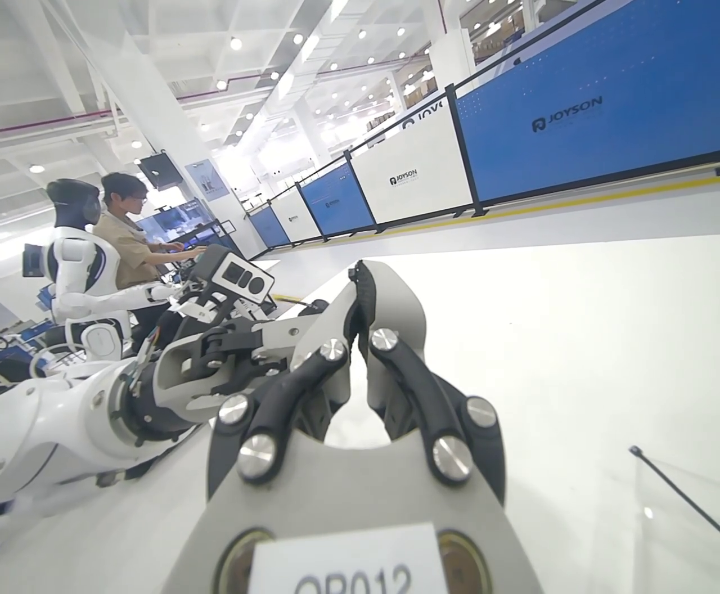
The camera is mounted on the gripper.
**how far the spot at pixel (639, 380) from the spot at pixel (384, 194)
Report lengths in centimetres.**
approximately 274 centimeters

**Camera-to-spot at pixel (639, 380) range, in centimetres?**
approximately 23 centimeters

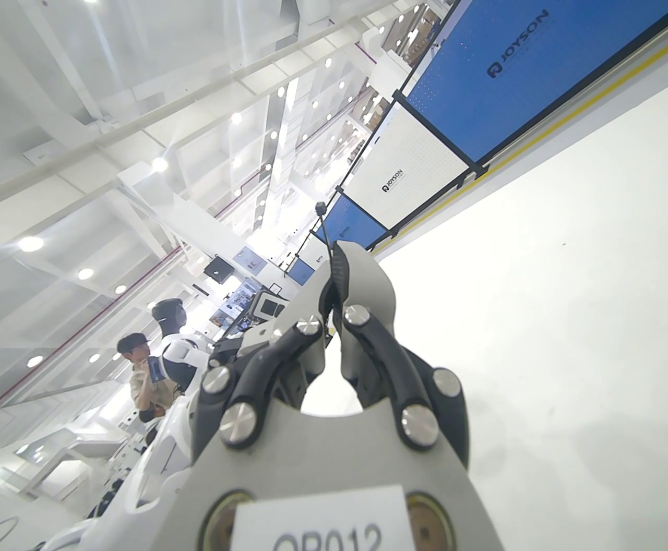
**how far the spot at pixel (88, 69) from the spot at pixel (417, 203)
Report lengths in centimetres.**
approximately 342 centimeters

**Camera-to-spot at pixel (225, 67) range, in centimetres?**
approximately 319 centimeters

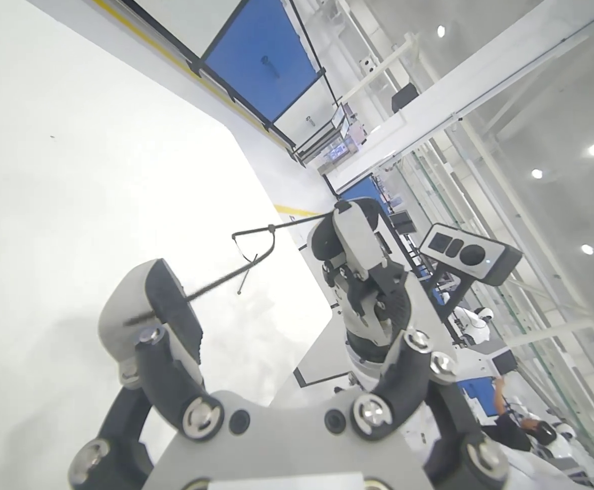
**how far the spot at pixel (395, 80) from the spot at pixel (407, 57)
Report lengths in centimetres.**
approximately 30 centimeters

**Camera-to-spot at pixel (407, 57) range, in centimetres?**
approximately 368 centimeters

